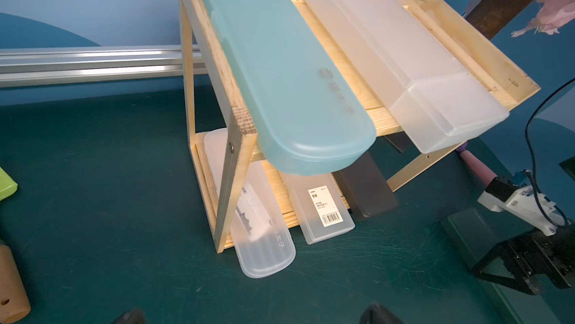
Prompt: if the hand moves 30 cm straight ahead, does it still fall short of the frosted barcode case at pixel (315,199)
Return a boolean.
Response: False

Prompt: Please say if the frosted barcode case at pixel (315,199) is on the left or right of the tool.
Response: Right, I think.

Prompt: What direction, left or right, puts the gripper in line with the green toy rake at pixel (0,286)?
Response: Left.

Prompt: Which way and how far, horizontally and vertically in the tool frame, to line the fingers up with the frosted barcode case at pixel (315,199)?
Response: You'd move 8.2 cm right and 8.1 cm down.

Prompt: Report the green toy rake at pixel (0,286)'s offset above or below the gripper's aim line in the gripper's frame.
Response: Move the gripper 10.2 cm down.

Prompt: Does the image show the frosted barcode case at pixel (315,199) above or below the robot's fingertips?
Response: The frosted barcode case at pixel (315,199) appears above the robot's fingertips in the image.

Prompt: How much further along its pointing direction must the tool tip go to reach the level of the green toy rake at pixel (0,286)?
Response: 9.3 cm forward.

